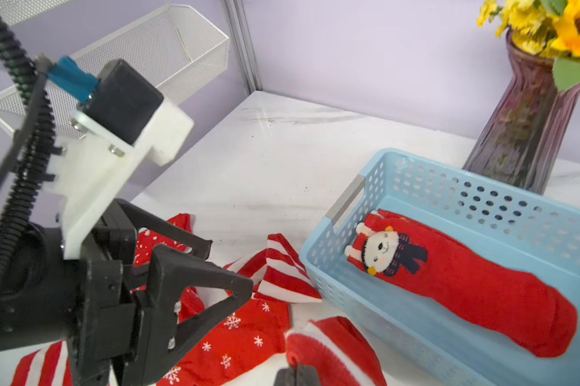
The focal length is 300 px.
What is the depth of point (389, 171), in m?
0.442
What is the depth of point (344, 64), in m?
0.611
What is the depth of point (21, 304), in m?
0.145
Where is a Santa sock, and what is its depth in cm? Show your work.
Pixel: (412, 256)
Edges: (450, 310), (477, 255)
Span in pixels = √((477 - 450)² + (310 - 255)²) = 61 px
Physical span ≈ 7.4 cm
Distance = focal length × physical span / span in pixels = 300 × 7.4 / 61 = 36.4 cm
